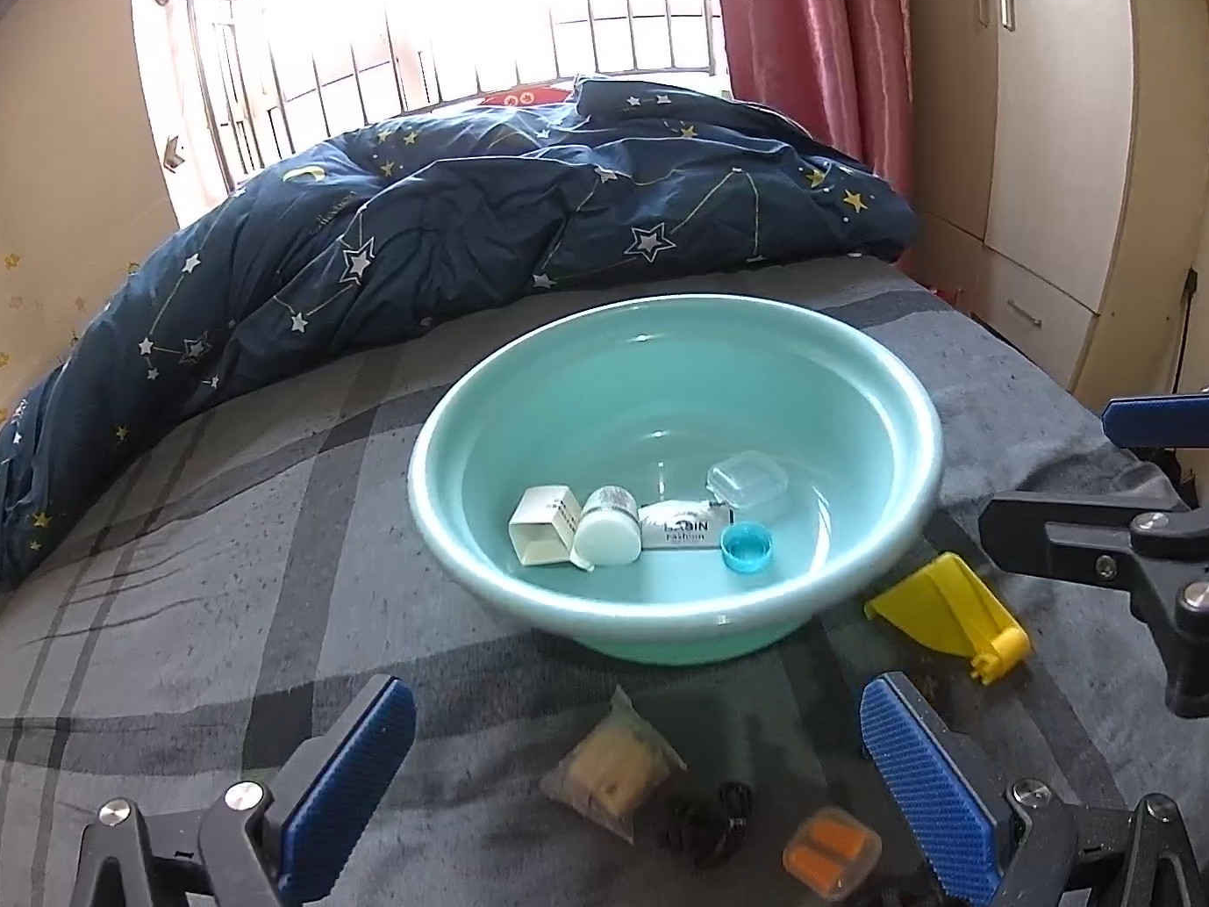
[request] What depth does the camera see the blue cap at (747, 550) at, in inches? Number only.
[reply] 12
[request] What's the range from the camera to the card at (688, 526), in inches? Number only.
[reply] 13
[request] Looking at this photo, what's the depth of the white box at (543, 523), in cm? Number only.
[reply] 30
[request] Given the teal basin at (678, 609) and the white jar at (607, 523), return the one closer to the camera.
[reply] teal basin
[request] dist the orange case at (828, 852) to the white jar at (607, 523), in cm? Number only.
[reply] 20
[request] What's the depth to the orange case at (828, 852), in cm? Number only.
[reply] 18
